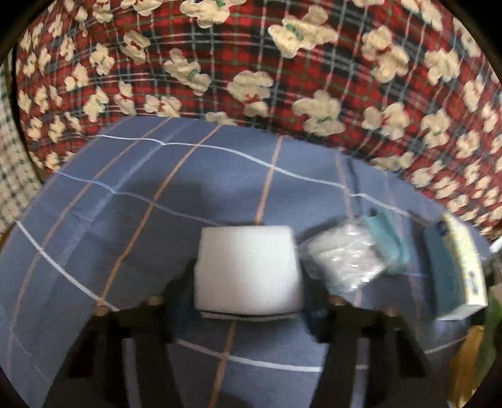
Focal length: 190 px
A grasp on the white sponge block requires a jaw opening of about 2.3 inches.
